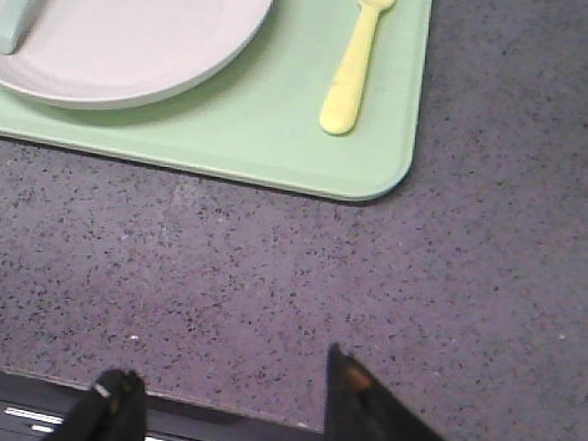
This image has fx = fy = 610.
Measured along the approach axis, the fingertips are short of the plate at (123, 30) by 34.1 cm.
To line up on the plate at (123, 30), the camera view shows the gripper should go up.
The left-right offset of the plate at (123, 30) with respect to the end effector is 7.0 cm to the left.
